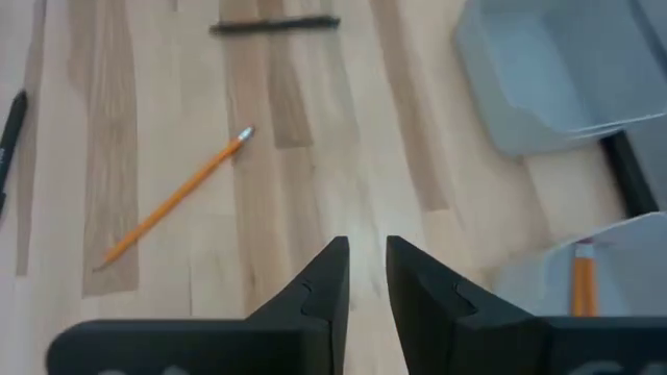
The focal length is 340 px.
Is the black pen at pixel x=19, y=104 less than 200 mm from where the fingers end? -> No
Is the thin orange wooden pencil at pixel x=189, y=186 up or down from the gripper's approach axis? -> Down
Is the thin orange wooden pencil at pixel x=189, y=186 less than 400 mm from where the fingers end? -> Yes
